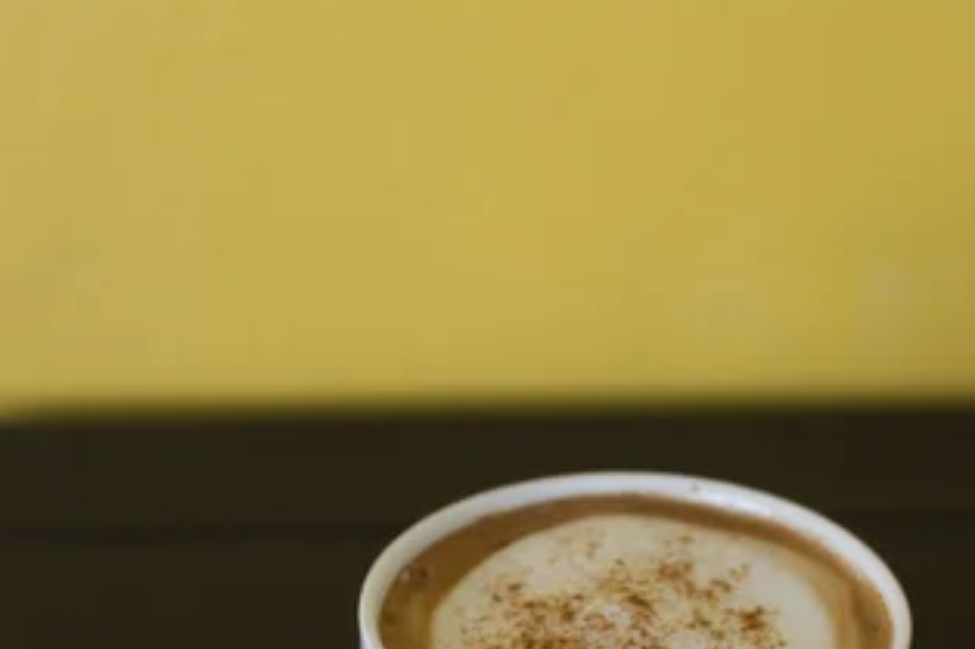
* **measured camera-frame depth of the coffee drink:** 0.54 m
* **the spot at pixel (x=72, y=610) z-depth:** 0.65 m
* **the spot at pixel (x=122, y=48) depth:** 0.73 m
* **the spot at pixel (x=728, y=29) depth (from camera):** 0.74 m
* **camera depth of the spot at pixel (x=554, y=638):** 0.53 m
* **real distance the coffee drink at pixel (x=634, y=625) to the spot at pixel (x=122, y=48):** 0.27 m
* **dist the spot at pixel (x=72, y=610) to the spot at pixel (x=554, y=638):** 0.16 m
